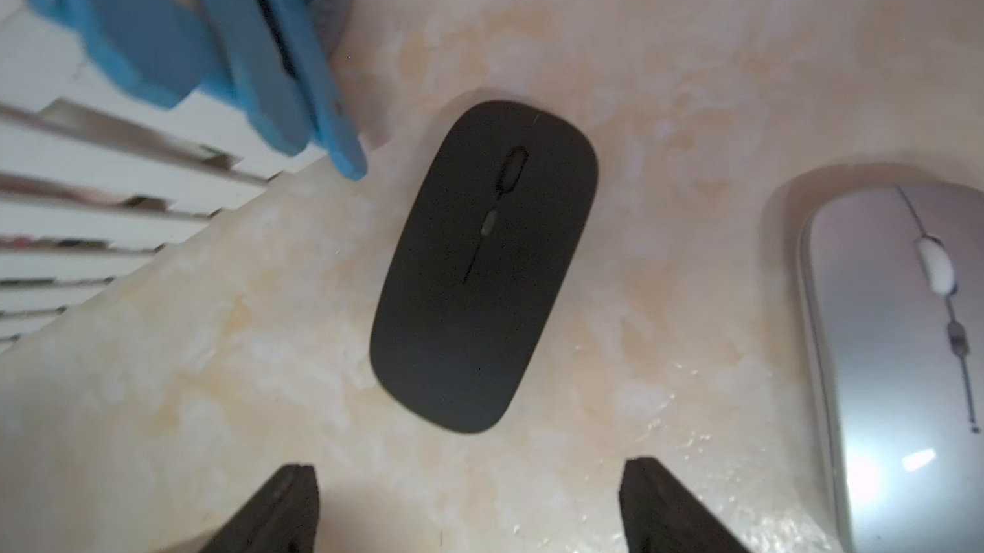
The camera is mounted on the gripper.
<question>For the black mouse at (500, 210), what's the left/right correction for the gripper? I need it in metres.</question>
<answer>right by 0.012 metres</answer>
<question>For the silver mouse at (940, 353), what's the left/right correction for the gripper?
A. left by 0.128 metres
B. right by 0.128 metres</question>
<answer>B. right by 0.128 metres</answer>
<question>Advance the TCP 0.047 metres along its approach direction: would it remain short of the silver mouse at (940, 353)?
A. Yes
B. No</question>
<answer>B. No</answer>
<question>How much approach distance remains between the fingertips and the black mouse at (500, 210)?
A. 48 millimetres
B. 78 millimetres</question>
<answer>B. 78 millimetres</answer>
